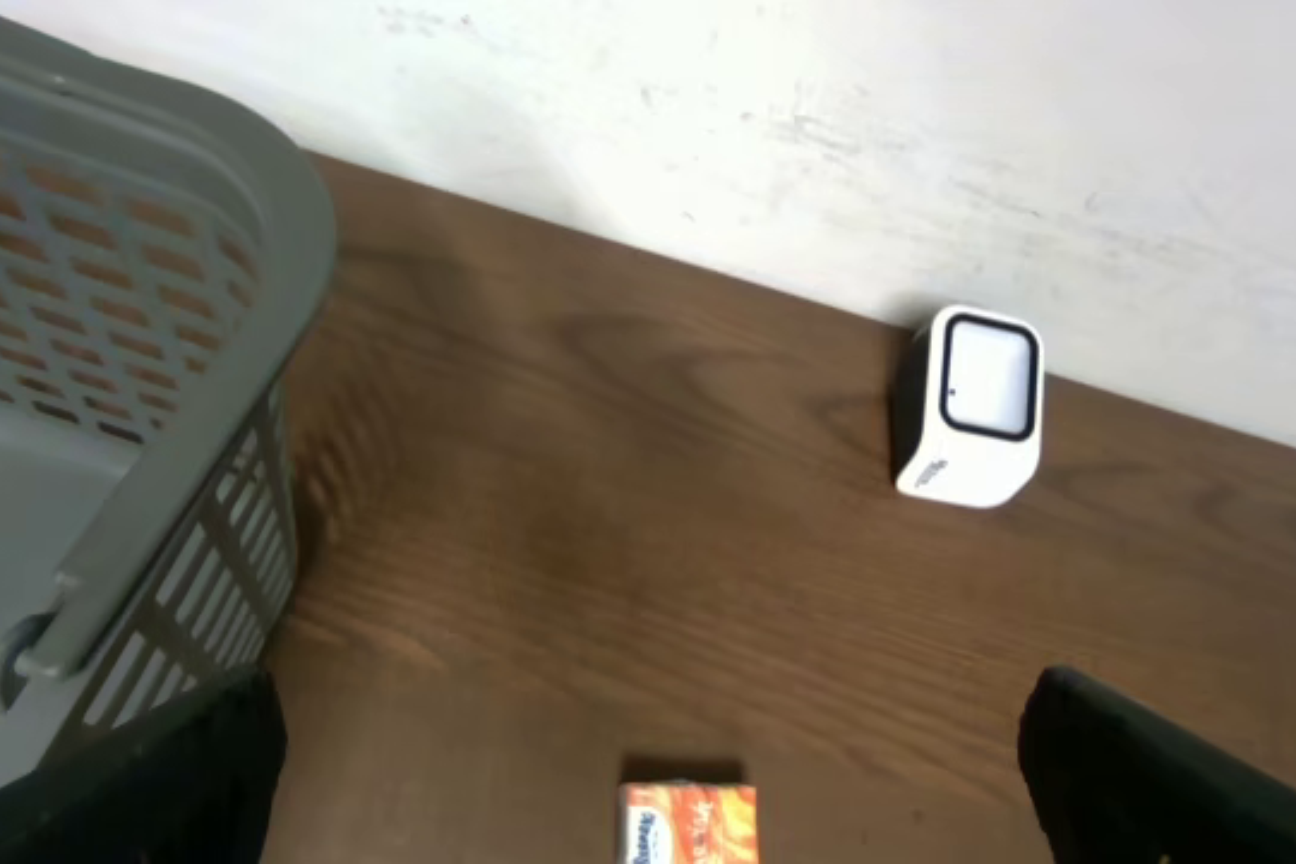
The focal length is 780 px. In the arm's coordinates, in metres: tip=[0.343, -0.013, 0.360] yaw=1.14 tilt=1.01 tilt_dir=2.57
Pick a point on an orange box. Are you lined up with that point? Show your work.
Orange box: pixel (692, 824)
Where the gripper would land if it went straight down: (477, 849)
Offset right in the image ≈ 0.107 m
Offset up in the image ≈ 0.013 m
Image right, in the arm's axes = (cos(yaw), sin(yaw)) = (cos(1.14), sin(1.14)) = (0.418, 0.909)
Image up, in the arm's axes = (-sin(yaw), cos(yaw)) = (-0.909, 0.418)
Move = offset right × image right + offset up × image up = 0.107 × (0.418, 0.909) + 0.013 × (-0.909, 0.418) = (0.033, 0.103) m
Goal = tip + move = (0.343, -0.013) + (0.033, 0.103) = (0.376, 0.090) m
Length of the move = √(0.033² + 0.103²) = 0.108 m
Lined up (within 0.02 m)? 0.108 ≥ 0.02, so no
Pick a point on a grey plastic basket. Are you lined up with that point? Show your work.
Grey plastic basket: pixel (104, 236)
Where the gripper would land if it went straight down: (477, 849)
Offset right in the image ≈ -0.196 m
Offset up in the image ≈ 0.223 m
Image right, in the arm's axes = (cos(yaw), sin(yaw)) = (cos(1.14), sin(1.14)) = (0.418, 0.909)
Image up, in the arm's axes = (-sin(yaw), cos(yaw)) = (-0.909, 0.418)
Move = offset right × image right + offset up × image up = -0.196 × (0.418, 0.909) + 0.223 × (-0.909, 0.418) = (-0.285, -0.085) m
Goal = tip + move = (0.343, -0.013) + (-0.285, -0.085) = (0.058, -0.098) m
Length of the move = √((-0.285)² + (-0.085)²) = 0.297 m
Lined up (within 0.02 m)? 0.297 ≥ 0.02, so no
